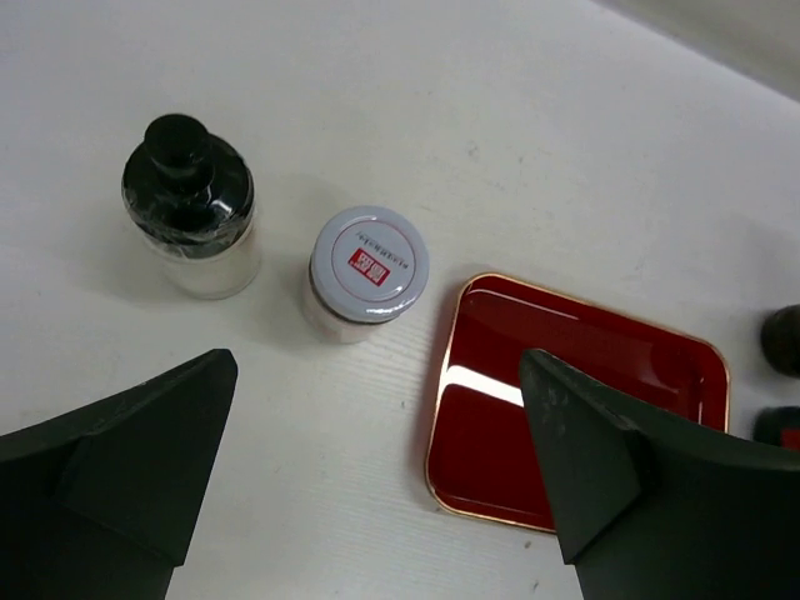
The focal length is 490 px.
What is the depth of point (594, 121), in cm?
43.1
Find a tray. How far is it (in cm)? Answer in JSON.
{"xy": [481, 468], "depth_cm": 33.8}
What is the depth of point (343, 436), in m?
0.32
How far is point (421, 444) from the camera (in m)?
0.33
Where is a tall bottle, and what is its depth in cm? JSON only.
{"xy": [188, 184], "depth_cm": 20.3}
